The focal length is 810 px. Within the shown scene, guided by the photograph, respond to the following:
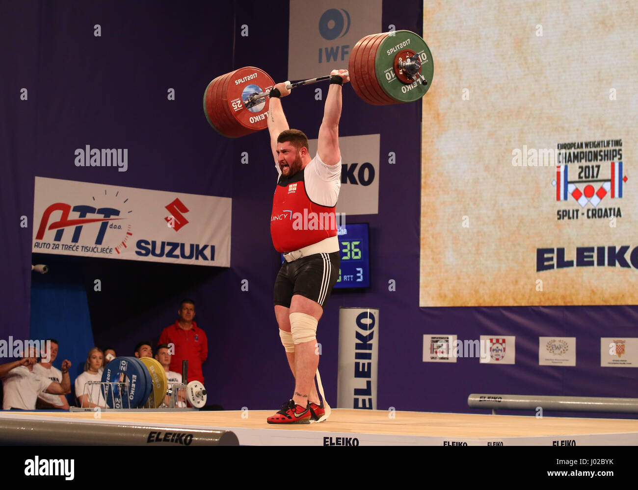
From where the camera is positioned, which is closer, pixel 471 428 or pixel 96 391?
pixel 471 428

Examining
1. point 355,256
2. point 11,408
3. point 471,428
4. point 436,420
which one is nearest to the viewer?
point 471,428

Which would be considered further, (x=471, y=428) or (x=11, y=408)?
(x=11, y=408)

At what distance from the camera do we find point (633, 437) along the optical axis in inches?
131

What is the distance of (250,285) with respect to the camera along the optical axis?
9.30 meters

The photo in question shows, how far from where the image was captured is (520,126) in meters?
7.50

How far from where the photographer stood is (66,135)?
26.5ft

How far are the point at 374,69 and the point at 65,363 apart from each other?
4.86 metres

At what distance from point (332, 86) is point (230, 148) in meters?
6.08

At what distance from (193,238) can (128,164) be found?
112 centimetres

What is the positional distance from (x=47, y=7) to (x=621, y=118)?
555 centimetres

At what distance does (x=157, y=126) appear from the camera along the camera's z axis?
29.2 feet

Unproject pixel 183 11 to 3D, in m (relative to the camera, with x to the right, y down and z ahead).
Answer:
(-1.55, -2.67, 9.21)

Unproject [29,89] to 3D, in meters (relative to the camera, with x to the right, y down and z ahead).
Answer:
(-2.63, -1.42, 7.34)

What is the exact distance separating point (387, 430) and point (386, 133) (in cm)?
582

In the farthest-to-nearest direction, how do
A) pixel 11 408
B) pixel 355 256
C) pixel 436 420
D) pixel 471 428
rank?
1. pixel 355 256
2. pixel 11 408
3. pixel 436 420
4. pixel 471 428

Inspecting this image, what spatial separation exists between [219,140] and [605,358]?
4936mm

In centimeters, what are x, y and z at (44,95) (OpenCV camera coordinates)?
(-270, -148, 793)

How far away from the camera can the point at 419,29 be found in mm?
8188

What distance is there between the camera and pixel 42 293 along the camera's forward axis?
332 inches

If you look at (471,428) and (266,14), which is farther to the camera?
(266,14)

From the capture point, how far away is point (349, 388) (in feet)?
17.8

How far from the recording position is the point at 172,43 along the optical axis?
905 cm
